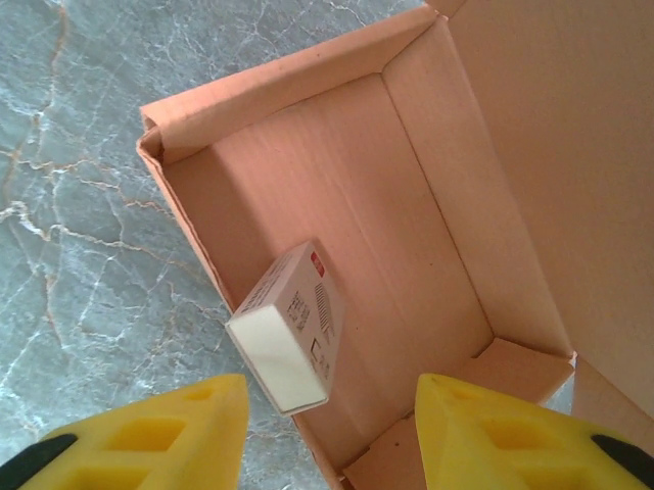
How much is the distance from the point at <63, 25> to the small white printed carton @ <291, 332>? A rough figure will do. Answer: Approximately 0.12 metres.
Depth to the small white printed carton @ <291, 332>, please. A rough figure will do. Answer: The small white printed carton @ <291, 332> sits about 0.10 metres away.
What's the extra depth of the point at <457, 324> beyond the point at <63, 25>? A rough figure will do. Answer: Something like 0.07 metres.
